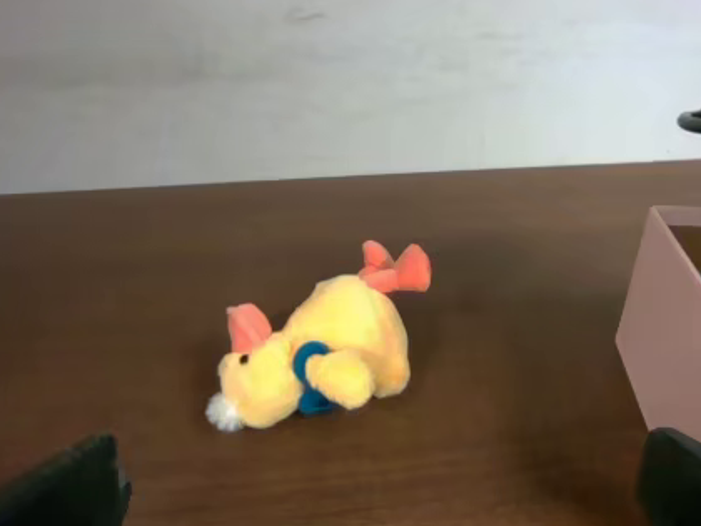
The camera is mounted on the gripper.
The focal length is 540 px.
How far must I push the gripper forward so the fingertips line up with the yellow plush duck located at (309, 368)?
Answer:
Approximately 17.1 centimetres.
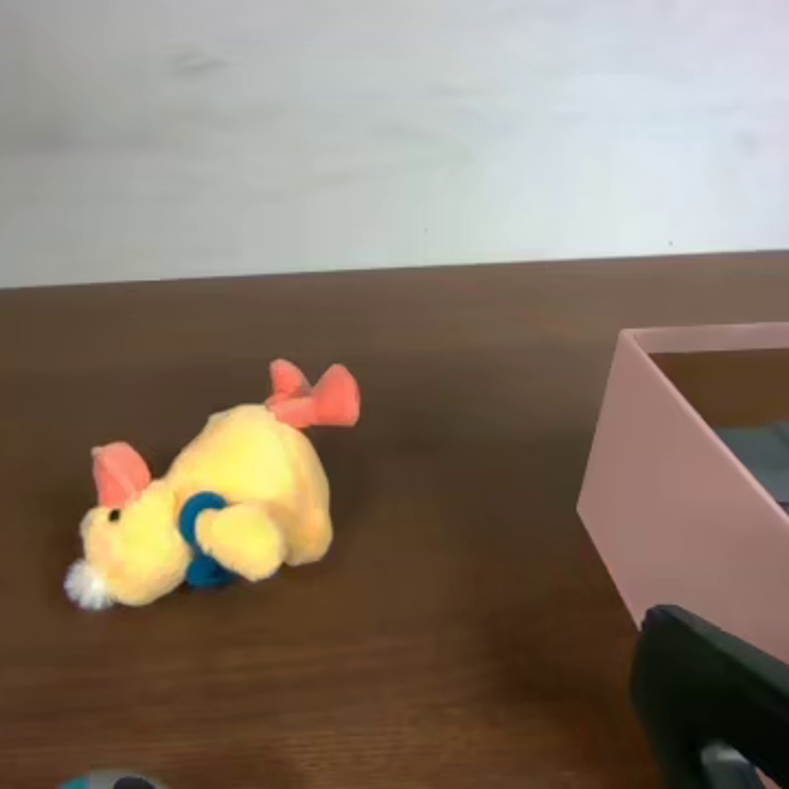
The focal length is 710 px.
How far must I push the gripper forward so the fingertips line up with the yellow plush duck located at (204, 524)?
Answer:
Approximately 17.2 centimetres.
